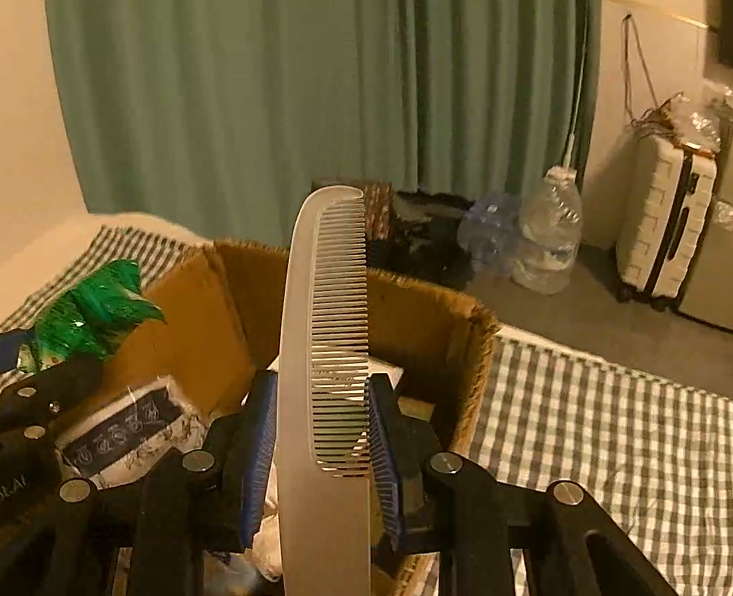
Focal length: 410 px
Operator: I'd like the distance from the camera to point <295, 41>. [centimetres] Roughly is fine.
Robot: around 112 centimeters
Operator: Which is farther from the spot the photo was taken from, the pale plastic comb at <322, 430> or point <451, 318>?
Robot: point <451, 318>
Operator: does point <601, 375> sit further than 84 centimeters away from the lens
Yes or no?
Robot: no
Operator: Depth reading at point <102, 330>? [centimetres] Roughly is fine.
Robot: around 14 centimeters
Operator: What's the distance from my viewpoint to point <523, 214>? [centimetres] Roughly is fine.
Robot: around 140 centimeters
Operator: So which is further, point <315, 96> or point <92, 184>?
Robot: point <315, 96>
